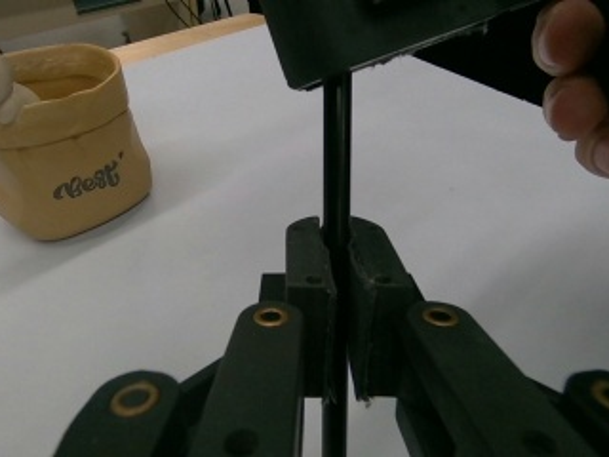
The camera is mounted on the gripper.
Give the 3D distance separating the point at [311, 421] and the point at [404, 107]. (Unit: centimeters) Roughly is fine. 26 cm
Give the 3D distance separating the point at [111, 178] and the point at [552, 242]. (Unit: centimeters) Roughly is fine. 24 cm
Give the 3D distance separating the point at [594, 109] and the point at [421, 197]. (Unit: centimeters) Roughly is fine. 14 cm
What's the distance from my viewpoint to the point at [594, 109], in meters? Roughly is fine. 0.12 m
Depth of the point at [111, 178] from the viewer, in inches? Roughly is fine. 8 in
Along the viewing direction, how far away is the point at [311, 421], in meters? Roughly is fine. 0.16 m
